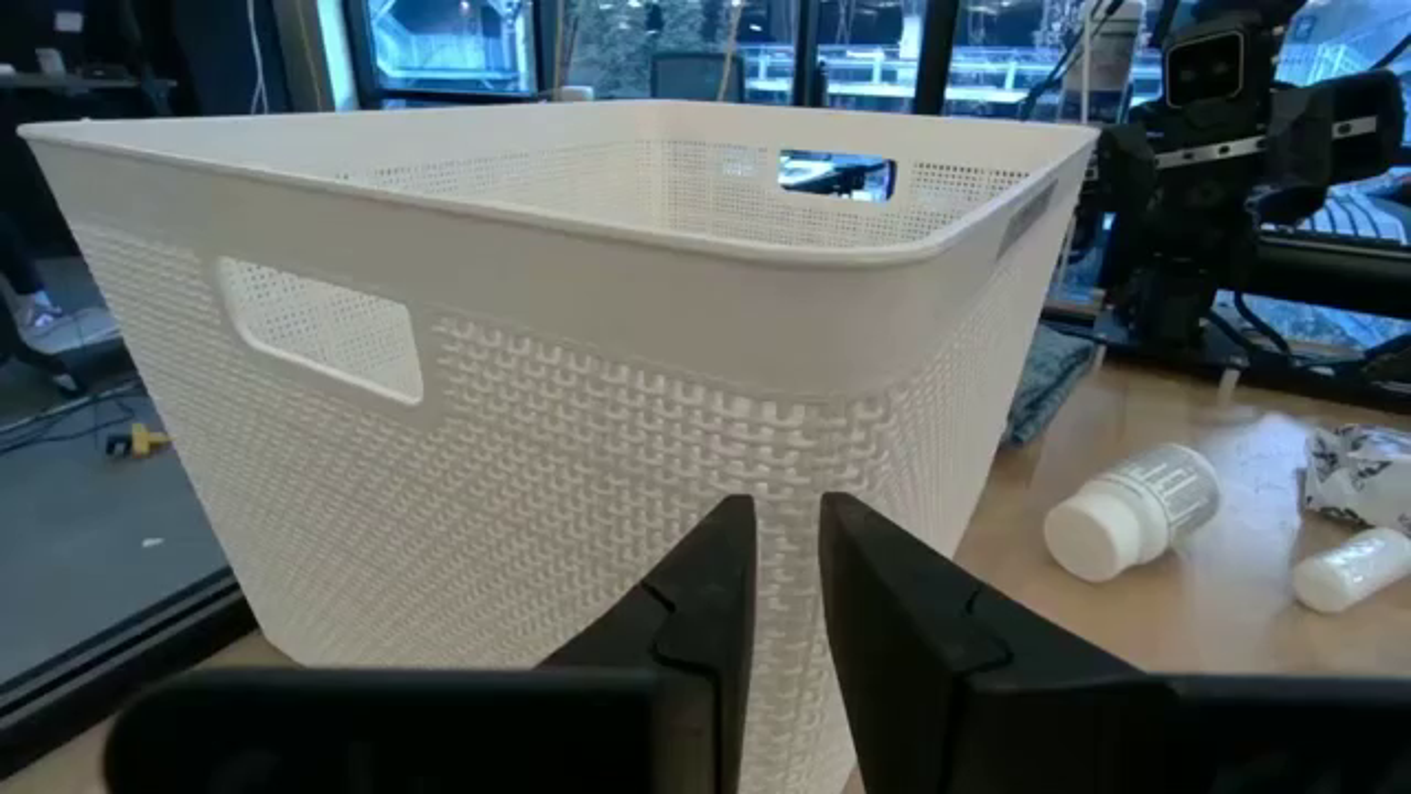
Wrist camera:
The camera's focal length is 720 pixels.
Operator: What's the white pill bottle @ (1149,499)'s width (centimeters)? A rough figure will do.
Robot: ~5 centimeters
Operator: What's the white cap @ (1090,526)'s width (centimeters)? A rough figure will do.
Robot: ~5 centimeters
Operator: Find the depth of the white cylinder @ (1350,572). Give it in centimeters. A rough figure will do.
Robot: ~36 centimeters
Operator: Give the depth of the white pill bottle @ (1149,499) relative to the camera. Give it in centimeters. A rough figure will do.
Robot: ~37 centimeters
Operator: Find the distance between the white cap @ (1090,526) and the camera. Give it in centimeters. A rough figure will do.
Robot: ~37 centimeters
